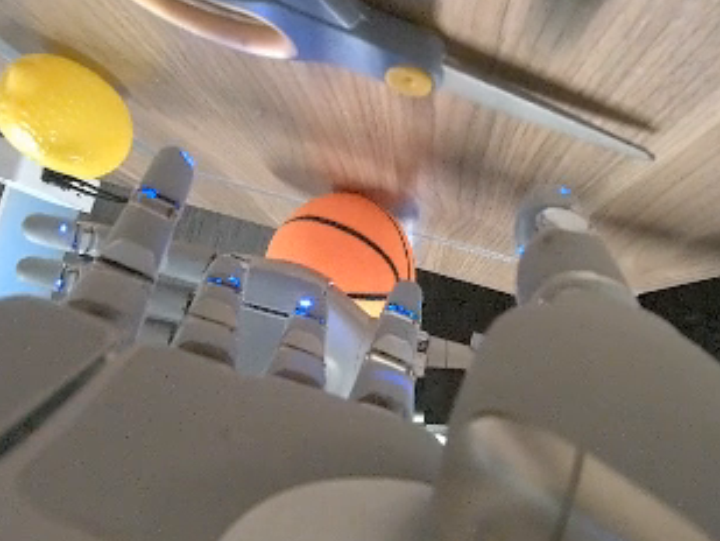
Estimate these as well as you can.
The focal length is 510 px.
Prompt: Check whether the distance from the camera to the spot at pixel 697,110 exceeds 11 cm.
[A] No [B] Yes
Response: [B]

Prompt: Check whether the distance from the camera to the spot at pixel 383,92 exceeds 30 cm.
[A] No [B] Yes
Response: [A]

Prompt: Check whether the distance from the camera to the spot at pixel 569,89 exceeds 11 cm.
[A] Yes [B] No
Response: [A]

